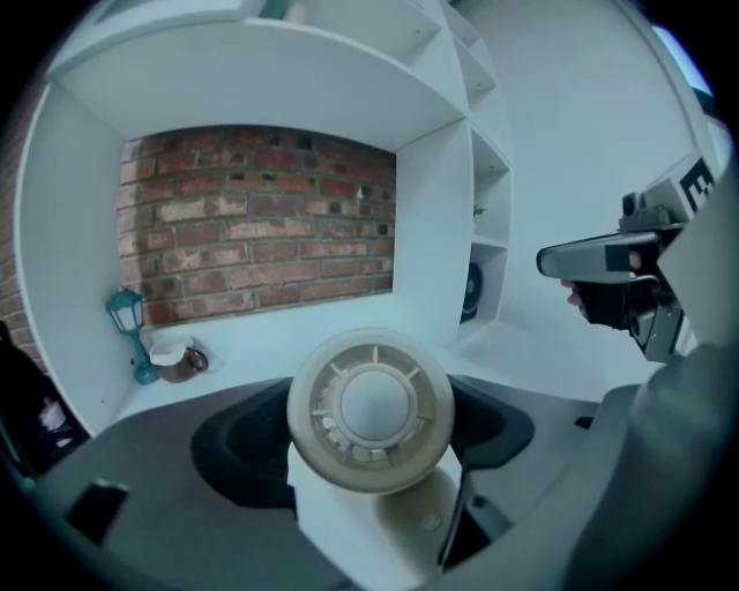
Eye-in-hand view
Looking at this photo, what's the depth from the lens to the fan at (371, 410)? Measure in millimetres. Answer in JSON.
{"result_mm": 79}
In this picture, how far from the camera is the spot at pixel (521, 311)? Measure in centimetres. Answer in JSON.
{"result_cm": 48.6}
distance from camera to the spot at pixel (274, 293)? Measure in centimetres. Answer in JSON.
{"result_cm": 46.3}
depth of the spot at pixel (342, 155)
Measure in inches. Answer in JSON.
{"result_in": 17.8}
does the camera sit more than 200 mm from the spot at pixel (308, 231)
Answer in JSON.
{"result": true}
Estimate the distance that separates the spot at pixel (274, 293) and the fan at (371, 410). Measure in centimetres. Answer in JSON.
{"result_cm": 47.4}
